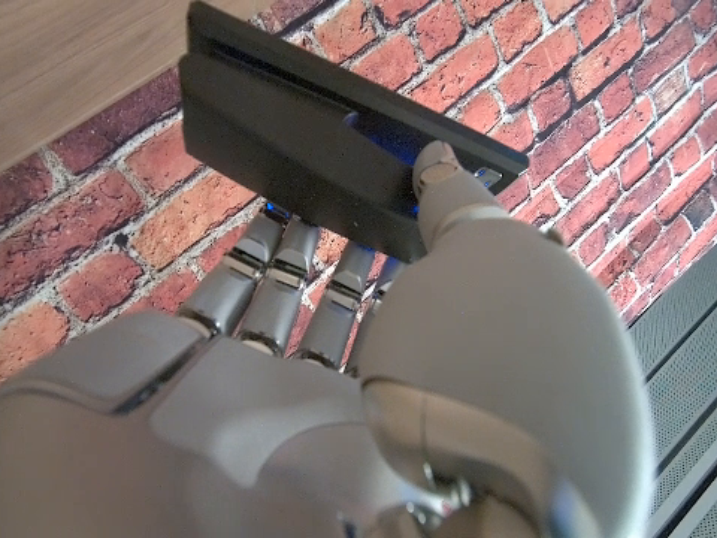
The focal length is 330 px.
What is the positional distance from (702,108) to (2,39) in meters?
1.11

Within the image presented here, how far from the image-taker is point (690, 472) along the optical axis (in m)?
1.05

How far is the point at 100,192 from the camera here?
0.39 m

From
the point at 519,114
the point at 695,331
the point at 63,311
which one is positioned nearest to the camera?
the point at 63,311

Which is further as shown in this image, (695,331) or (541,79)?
(695,331)

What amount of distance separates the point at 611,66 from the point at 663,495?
3.798 feet

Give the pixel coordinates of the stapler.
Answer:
[305, 135]

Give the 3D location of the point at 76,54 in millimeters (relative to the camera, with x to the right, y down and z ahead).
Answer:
(-245, -172, 281)

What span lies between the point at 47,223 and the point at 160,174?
13.5cm

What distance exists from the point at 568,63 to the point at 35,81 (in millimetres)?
741

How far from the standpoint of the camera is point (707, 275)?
1.54m

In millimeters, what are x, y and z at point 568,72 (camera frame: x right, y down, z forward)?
(363, -315, 608)

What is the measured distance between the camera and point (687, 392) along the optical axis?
121.9 cm

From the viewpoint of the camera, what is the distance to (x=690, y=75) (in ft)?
2.34

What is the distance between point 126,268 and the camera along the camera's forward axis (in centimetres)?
40.7

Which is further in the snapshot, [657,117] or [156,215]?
[657,117]

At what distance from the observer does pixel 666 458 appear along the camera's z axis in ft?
3.62

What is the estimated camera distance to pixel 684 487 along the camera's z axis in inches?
40.68
